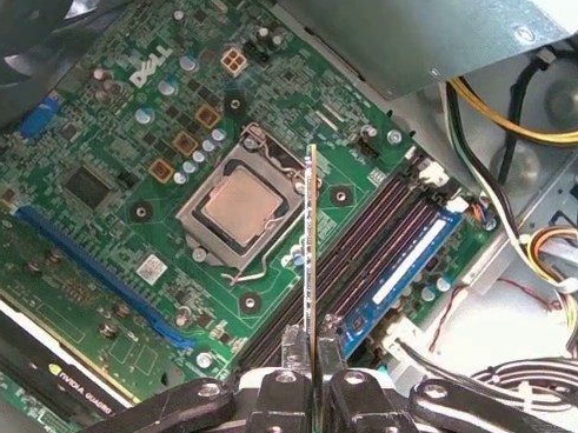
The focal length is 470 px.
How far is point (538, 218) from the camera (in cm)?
26.9
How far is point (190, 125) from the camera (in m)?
0.244
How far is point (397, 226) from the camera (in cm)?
25.1
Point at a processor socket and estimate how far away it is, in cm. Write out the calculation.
Position in the image: (238, 213)
Endpoints: (207, 251), (288, 152)
Apparent size = sqrt((288 - 207)^2 + (251 - 152)^2) = 128 px
True size: about 6.7 cm
Depth = focal length * true size / apparent size = 470 * 6.7 / 128 = 24.6 cm
